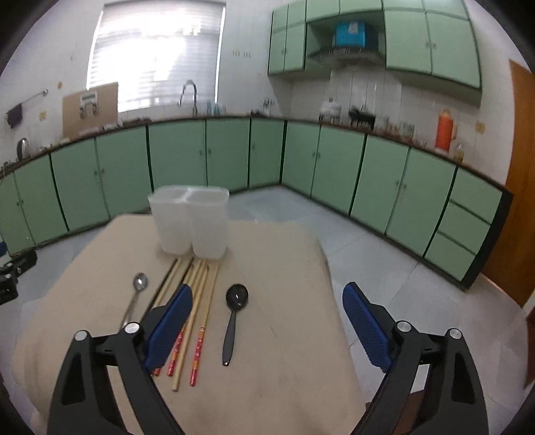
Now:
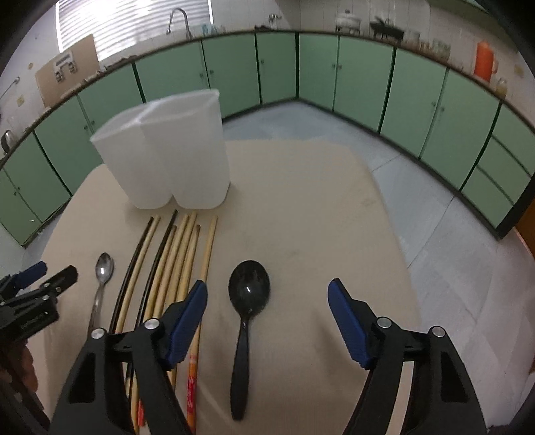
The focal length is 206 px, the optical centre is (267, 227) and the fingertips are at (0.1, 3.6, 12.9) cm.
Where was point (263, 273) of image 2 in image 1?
[245, 290]
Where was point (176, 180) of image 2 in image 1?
[198, 240]
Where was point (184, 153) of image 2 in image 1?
[208, 225]
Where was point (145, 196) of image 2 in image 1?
[174, 244]
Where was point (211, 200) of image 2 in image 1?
[215, 254]
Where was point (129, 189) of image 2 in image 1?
[165, 238]
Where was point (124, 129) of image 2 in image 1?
[176, 202]
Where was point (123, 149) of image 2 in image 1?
[171, 213]
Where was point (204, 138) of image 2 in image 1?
[221, 219]
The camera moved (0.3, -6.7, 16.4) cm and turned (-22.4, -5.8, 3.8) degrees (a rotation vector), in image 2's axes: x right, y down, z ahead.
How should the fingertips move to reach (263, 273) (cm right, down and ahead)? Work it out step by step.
Match in image 1: (245, 290)
Lens distortion: small
Without the rotation = (245, 290) rotated by (22.4, 5.8, -3.8) degrees = (268, 208)
Shift in y = 208 - 273 = -65 px
Pixels from centre = 208 - 227 = -19 px
Depth = (focal length * move down - pixels from centre * move ahead) / shift = (206 * (-6.7) - (-19) * 16.4) / (-65) = (-1380.2 - (-311.6)) / (-65) = -1068.6 / (-65) = 16.4 cm
Right of the camera = (x - centre x) * depth / focal length = (263 - 267) * 16.4 / 206 = -0.3 cm
Down from the camera = (y - centre y) * depth / focal length = (273 - 227) * 16.4 / 206 = 3.7 cm
Offset = (right, down, depth) - fingertips = (-0.3, 3.7, 16.4) - (0.1, 3.6, 12.9) = (-0.4, 0.1, 3.5) cm
Would the fingertips close on that exact spot? no
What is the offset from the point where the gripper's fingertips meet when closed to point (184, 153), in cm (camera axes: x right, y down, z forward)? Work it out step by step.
Match in image 1: (208, 225)
Lens distortion: too large to triangulate
Depth ~ 17.0 cm
Right of the camera ~ -7.7 cm
Down from the camera ~ -6.8 cm
Offset = (right, down, depth) - fingertips = (-7.7, -6.8, 17.0) - (0.1, 3.6, 12.9) = (-7.8, -10.4, 4.1) cm
Would the fingertips close on that exact spot? no
